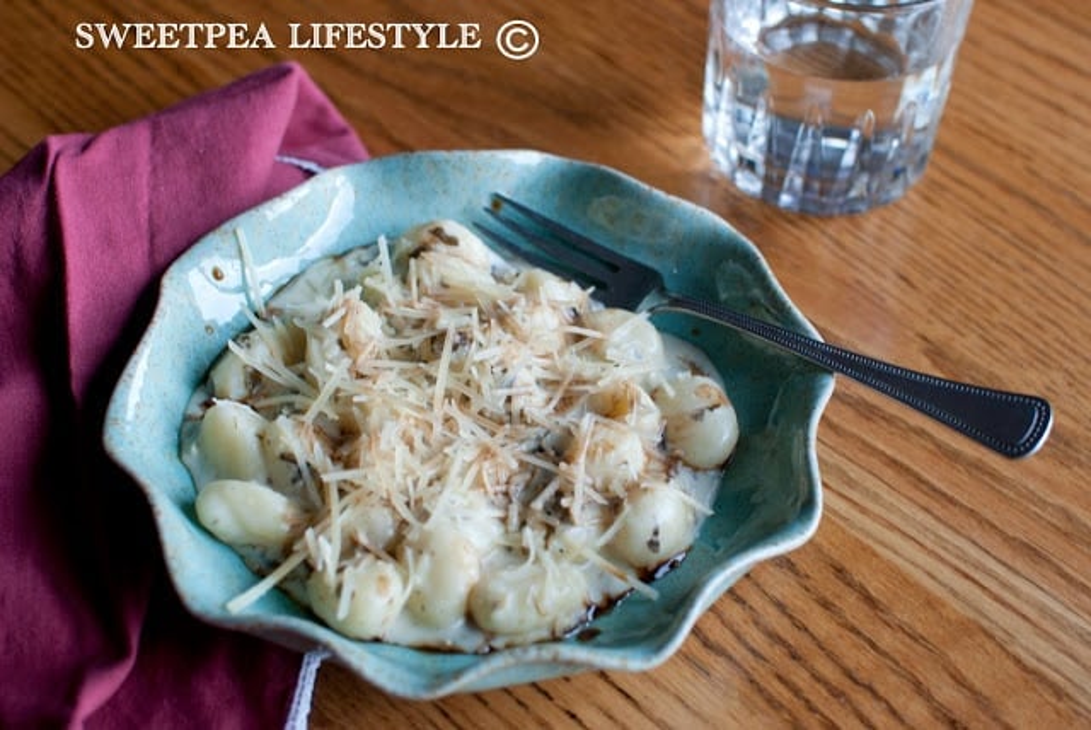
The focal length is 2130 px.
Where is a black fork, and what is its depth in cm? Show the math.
Position in the image: (650, 295)
Opposite edges: (476, 224), (1044, 439)
Size in the image = √((1044 - 476)² + (439 - 224)²) = 607 px
Actual size ≈ 18.0 cm
Depth = focal length · actual size / size in the image = 2130 · 18.0 / 607 = 63.2 cm
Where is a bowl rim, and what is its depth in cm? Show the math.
Position in the image: (512, 655)
Opposite edges: (103, 440), (819, 507)
Size in the image = √((819 - 103)² + (507 - 440)²) = 719 px
Actual size ≈ 18.5 cm
Depth = focal length · actual size / size in the image = 2130 · 18.5 / 719 = 54.8 cm
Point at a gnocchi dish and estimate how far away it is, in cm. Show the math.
Position in the image: (452, 446)
Opposite edges: (181, 430), (723, 461)
Size in the image = √((723 - 181)² + (461 - 430)²) = 543 px
Actual size ≈ 15.4 cm
Depth = focal length · actual size / size in the image = 2130 · 15.4 / 543 = 60.4 cm
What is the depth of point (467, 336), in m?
0.627
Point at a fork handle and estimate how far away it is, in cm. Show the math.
Position in the image: (904, 386)
Opposite edges: (665, 297), (1047, 434)
Size in the image = √((1047 - 665)² + (434 - 297)²) = 406 px
Actual size ≈ 11.6 cm
Depth = focal length · actual size / size in the image = 2130 · 11.6 / 406 = 60.9 cm
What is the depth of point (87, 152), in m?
0.683
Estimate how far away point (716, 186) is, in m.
0.766
